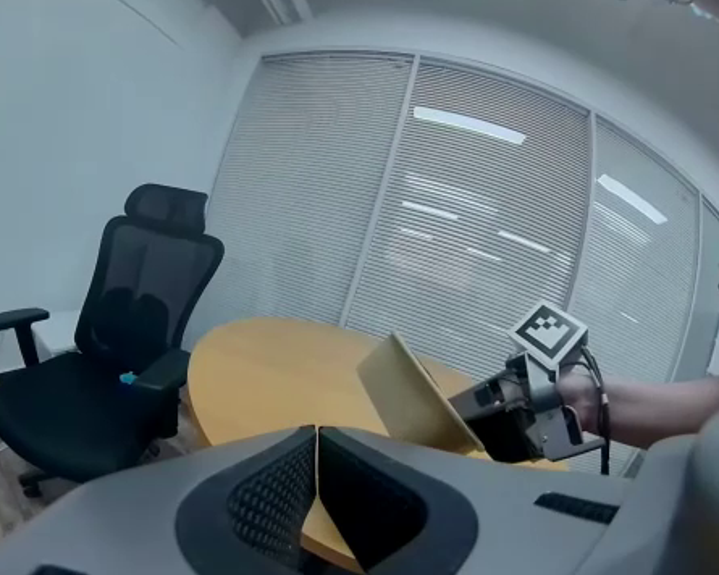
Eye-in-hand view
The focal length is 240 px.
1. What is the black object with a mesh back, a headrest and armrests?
An office chair.
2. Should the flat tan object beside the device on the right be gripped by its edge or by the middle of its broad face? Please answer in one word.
Edge
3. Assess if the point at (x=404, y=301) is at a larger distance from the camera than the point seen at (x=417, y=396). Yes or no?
Yes
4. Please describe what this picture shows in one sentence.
A wide-angle view from a gripper shows a wooden table in a room with blinds over glass panels, a black office chair to the left, and a person's arm on the right with a marker-bearing device next to a flat tan object.
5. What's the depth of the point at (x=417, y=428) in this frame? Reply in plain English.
Looks like 0.5 feet.
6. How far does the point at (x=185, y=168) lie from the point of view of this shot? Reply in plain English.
4.2 feet.
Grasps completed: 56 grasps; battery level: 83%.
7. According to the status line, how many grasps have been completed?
56 grasps.
